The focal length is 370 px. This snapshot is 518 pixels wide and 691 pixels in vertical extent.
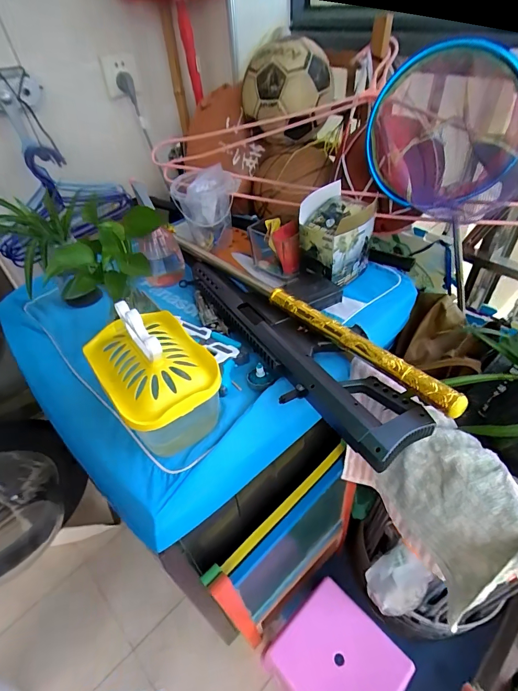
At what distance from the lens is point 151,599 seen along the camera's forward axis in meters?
1.099

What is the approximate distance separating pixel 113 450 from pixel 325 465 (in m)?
0.378

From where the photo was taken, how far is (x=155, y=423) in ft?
1.289

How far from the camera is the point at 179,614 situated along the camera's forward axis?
105.9 cm

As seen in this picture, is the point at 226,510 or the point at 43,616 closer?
the point at 226,510

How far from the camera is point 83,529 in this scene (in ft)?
3.947

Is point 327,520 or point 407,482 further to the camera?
point 327,520

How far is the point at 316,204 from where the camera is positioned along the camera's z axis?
66.1 cm

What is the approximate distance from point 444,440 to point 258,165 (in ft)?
2.495

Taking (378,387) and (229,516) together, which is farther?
(229,516)

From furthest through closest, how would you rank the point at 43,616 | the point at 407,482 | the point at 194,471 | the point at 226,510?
the point at 43,616 → the point at 226,510 → the point at 407,482 → the point at 194,471

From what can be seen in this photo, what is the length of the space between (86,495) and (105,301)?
0.829m

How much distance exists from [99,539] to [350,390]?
1131 millimetres

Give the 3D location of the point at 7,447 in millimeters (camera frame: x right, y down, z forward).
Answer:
(-534, 217, 791)

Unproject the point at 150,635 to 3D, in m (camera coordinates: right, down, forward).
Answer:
(-0.300, 0.801, 1.029)

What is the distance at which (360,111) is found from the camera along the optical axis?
0.763 metres

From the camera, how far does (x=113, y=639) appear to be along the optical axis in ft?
3.419

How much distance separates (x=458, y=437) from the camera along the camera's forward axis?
0.443 m

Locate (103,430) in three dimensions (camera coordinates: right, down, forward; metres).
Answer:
(-0.223, 0.121, 0.534)

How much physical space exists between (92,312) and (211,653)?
942mm

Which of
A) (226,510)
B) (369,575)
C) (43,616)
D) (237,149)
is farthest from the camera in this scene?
(43,616)

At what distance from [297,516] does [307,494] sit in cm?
3.9

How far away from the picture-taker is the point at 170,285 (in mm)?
784
